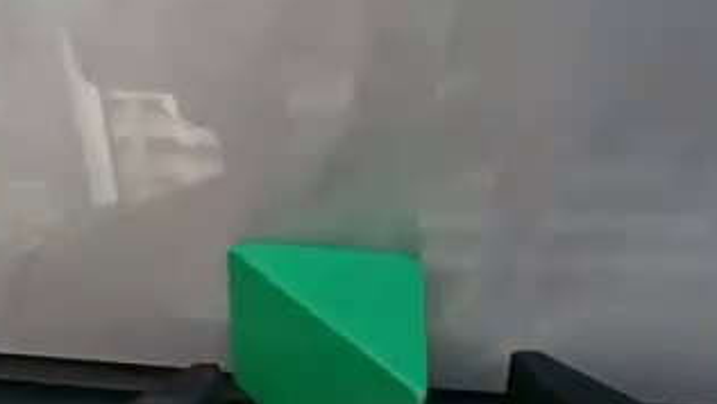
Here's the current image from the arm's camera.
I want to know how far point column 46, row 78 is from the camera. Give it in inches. It's about 3.9 inches away.
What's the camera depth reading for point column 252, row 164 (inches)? I'd estimate 4.2 inches.
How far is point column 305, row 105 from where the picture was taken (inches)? Estimated at 4.0 inches.
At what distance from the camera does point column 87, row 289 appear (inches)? Its depth is about 4.7 inches.
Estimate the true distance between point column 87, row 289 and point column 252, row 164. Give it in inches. The distance is about 1.5 inches.
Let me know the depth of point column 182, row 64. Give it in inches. 3.9 inches.
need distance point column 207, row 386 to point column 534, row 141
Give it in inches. My estimate is 2.2 inches.
